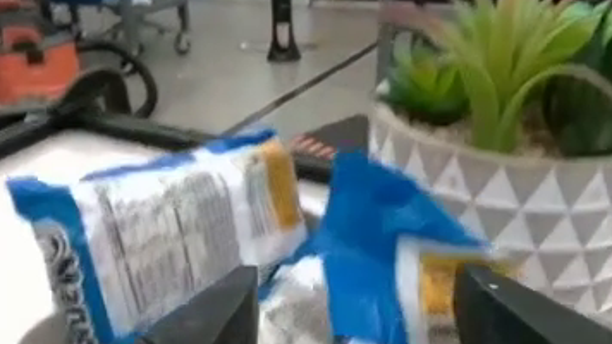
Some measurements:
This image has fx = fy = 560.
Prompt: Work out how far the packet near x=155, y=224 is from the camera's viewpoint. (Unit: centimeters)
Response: 18.9 cm.

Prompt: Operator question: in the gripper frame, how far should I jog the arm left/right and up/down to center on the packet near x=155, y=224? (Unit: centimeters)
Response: Left: 6.0 cm and down: 2.2 cm.

